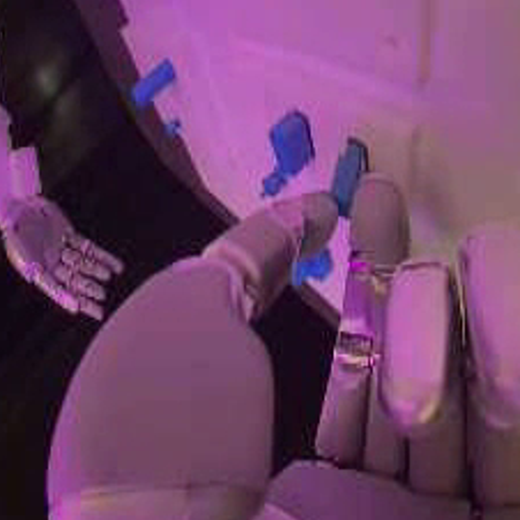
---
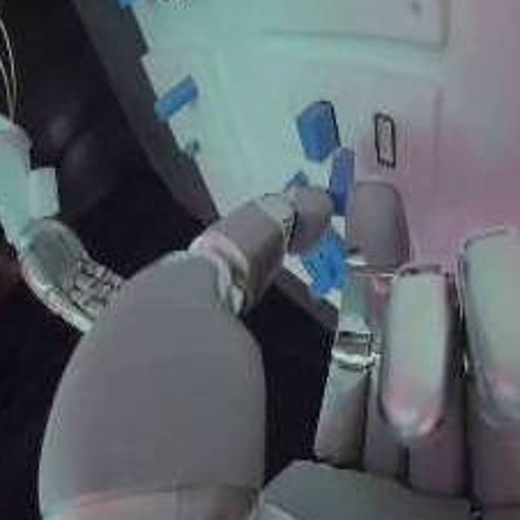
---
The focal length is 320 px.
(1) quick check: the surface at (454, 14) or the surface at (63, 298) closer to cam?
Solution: The surface at (454, 14)
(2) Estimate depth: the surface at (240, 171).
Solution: Approx. 29.8 centimetres
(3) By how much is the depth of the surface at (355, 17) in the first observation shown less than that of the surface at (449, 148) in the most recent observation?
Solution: 2.2 centimetres
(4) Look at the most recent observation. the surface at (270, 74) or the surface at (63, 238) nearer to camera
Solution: The surface at (270, 74)
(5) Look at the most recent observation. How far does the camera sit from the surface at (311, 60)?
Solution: Approx. 14.6 centimetres
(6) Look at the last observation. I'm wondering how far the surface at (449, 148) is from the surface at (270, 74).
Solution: Approx. 11.2 centimetres
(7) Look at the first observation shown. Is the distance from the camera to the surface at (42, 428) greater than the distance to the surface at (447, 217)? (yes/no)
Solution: Yes
